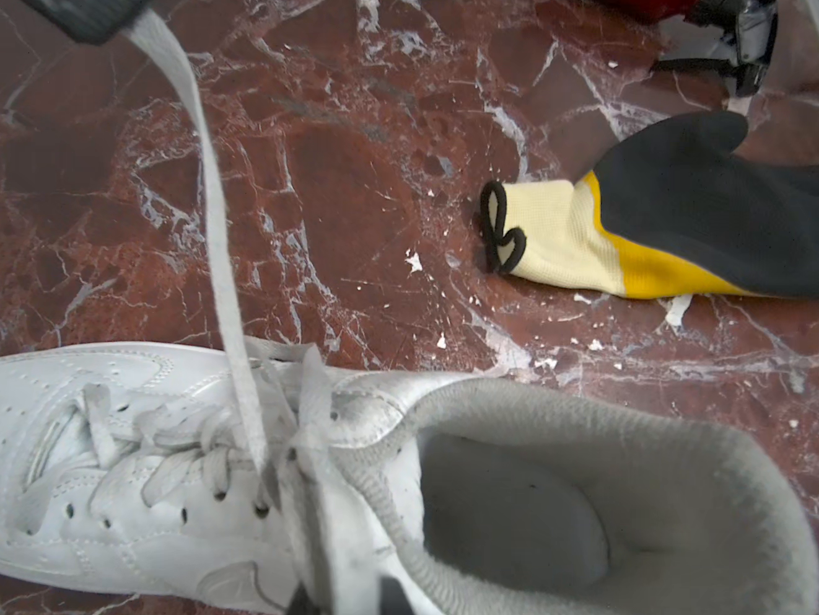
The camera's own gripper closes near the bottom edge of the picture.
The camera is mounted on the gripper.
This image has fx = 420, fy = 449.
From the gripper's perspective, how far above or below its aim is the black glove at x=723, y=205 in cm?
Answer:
5.6 cm up.
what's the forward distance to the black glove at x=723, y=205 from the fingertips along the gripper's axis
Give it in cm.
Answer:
19.1 cm.
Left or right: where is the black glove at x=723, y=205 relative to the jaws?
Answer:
Right.
